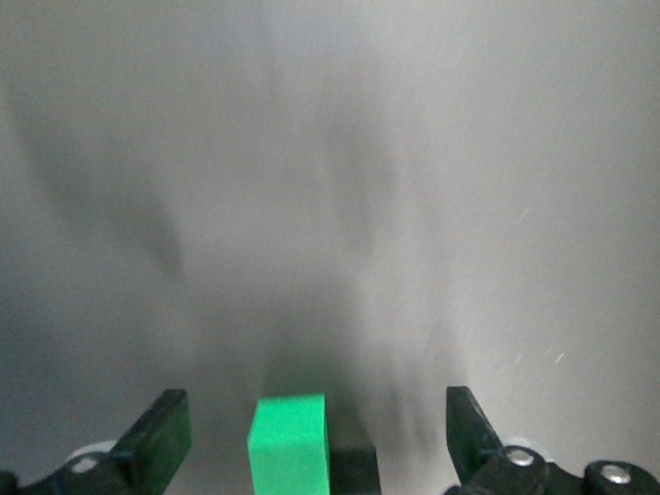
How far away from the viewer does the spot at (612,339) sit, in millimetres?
I'd estimate 230 millimetres.
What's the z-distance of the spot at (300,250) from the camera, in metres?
Close to 0.220 metres.
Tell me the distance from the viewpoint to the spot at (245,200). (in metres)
The spot at (245,200) sits about 0.214 metres away.
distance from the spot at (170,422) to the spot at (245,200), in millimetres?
Roughly 109 millimetres.
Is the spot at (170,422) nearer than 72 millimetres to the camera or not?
No
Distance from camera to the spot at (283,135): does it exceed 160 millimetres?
Yes
